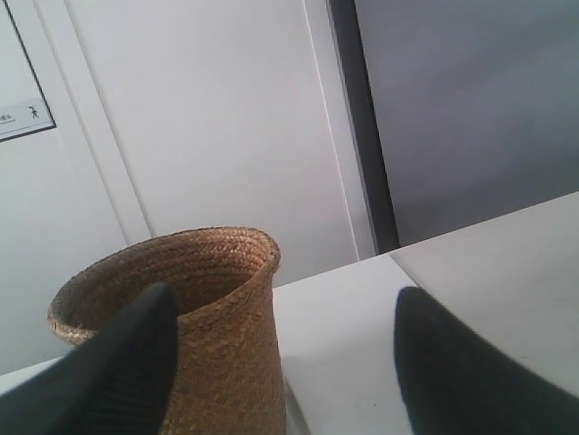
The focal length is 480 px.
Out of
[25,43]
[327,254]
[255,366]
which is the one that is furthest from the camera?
[327,254]

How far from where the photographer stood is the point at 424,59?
119.7 centimetres

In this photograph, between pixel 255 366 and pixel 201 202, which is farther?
pixel 201 202

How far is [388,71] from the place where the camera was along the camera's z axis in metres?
1.199

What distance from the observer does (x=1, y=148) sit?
47.37 inches

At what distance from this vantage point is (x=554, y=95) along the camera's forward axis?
126.4 cm

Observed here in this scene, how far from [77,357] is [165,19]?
1207mm

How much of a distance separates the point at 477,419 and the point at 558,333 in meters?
0.681

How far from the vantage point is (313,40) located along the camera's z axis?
1.208 metres

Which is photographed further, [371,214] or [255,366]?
[371,214]

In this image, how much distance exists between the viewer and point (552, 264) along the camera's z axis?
2.647 ft

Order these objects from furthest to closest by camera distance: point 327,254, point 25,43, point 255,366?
point 327,254 → point 25,43 → point 255,366

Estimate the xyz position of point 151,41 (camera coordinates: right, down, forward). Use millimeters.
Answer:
(-338, -431, 1166)

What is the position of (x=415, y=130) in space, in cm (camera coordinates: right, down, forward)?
(33.1, -22.8, 126.4)

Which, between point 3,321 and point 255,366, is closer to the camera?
point 255,366

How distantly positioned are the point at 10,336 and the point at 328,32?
120.6cm

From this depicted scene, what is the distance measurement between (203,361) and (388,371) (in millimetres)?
304

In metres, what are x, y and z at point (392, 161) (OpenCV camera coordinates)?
(0.275, -0.151, 1.289)

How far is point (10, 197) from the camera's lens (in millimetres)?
1247

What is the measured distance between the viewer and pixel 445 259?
0.903 metres

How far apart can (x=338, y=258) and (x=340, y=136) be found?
0.367 m

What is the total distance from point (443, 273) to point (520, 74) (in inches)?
26.66

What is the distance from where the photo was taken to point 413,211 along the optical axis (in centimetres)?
134.8
